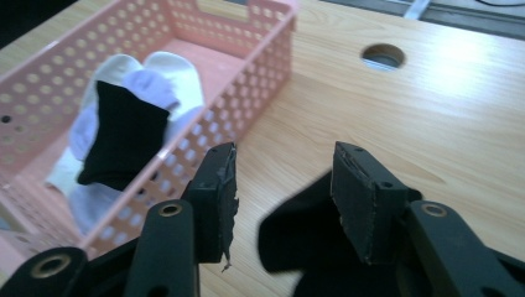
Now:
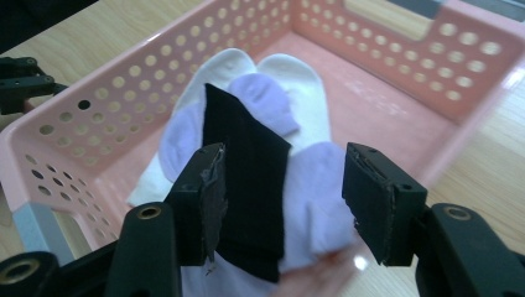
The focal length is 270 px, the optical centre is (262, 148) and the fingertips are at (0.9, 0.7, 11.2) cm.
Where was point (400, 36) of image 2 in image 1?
[236, 22]
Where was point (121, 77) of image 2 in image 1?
[21, 84]
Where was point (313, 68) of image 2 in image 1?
[187, 59]
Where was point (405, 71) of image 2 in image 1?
[250, 46]
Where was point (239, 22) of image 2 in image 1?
[121, 34]
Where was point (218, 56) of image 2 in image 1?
[109, 62]
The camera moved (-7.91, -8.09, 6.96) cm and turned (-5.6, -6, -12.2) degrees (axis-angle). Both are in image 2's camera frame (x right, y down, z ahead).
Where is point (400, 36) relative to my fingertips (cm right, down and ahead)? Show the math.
Same point in image 1: (236, 22)
Lens distortion: small
With the camera's turn undone = (236, 22) rotated by (5.6, 6, 12.2) degrees = (295, -11)
Shift in x = 295 - 400 = -105 px
Pixels from centre = 295 - 262 = 33 px
Depth = (focal length · move right - pixels from centre · move ahead) / shift = (270 · (-7.91) - 33 · 6.96) / (-105) = (-2135.7 - 229.68) / (-105) = -2365.38 / (-105) = 22.5 cm
Right of the camera ≈ 11.6 cm
Down from the camera ≈ -9.5 cm
Offset = (right, down, depth) - fingertips = (11.6, -9.5, 22.5) - (0.9, 0.7, 11.2) = (10.7, -10.2, 11.3) cm
If I closed now, would that point be between the fingertips? no
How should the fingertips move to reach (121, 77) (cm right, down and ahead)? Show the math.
Same point in image 1: (21, 84)
Lens distortion: small
With the camera's turn undone = (21, 84) rotated by (5.6, 6, 12.2) degrees = (80, 17)
Shift in y = 17 - 77 = -60 px
Pixels from centre = 17 - 148 = -131 px
Depth = (focal length · move down - pixels from centre · move ahead) / shift = (270 · (-8.09) - (-131) · 6.96) / (-60) = (-2184.3 - (-911.76)) / (-60) = -1272.54 / (-60) = 21.2 cm
Right of the camera = (x - centre x) · depth / focal length = (121 - 262) · 21.2 / 270 = -11.1 cm
Down from the camera = (y - centre y) · depth / focal length = (77 - 148) · 21.2 / 270 = -5.6 cm
Offset = (right, down, depth) - fingertips = (-11.1, -5.6, 21.2) - (0.9, 0.7, 11.2) = (-12.0, -6.3, 10.0) cm
If I closed now, would that point be between the fingertips? no
